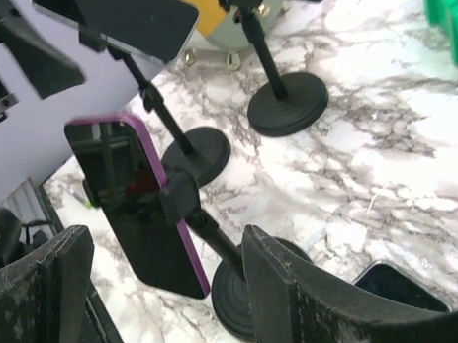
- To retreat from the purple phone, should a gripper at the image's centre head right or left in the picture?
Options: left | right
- right
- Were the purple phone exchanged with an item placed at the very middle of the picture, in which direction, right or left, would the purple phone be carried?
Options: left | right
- right
